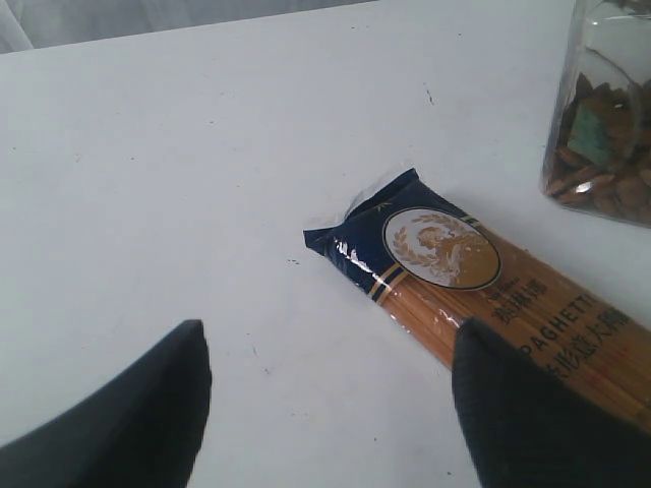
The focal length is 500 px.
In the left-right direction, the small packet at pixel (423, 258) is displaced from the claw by 2.1 inches to the right.
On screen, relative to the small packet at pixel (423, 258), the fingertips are lower.
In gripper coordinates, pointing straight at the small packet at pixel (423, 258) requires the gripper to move down.
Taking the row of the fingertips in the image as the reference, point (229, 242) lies above it.
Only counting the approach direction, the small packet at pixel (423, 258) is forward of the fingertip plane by 6.0 inches.
